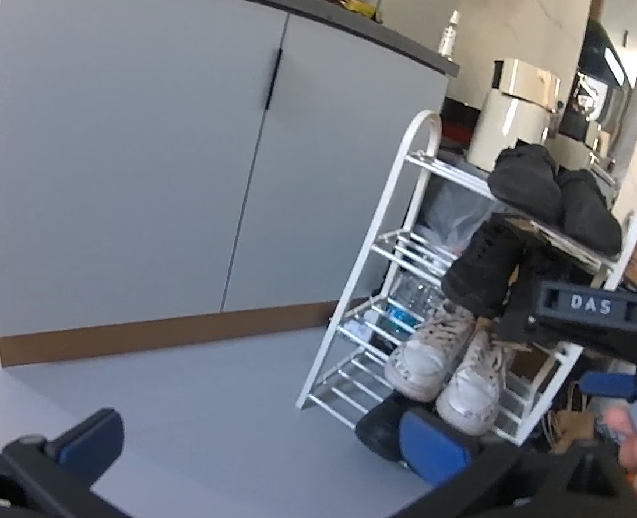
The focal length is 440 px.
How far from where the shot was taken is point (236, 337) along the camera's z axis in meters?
1.011

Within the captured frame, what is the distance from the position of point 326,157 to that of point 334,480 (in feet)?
2.122

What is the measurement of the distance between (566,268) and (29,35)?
36.88 inches

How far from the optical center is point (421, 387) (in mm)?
640

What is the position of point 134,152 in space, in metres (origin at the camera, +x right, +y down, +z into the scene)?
(-0.301, -0.186, 0.659)

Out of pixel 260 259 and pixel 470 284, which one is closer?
pixel 470 284

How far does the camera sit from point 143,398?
75.2cm

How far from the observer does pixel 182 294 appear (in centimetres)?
85.9

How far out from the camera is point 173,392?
797 mm

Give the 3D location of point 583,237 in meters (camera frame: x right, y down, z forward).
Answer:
(0.379, -0.041, 0.529)

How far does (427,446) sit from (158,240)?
738 mm

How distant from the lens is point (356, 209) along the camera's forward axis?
102.5 centimetres

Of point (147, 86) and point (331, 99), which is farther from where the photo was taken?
point (331, 99)

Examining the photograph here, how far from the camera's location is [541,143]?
1.135 m

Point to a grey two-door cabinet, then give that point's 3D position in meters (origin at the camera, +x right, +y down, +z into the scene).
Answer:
(160,156), at (-0.266, -0.182, 0.690)

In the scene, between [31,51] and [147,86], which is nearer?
[31,51]

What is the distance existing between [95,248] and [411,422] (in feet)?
2.360

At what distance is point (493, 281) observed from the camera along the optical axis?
2.010 ft

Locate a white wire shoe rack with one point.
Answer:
(372,234)
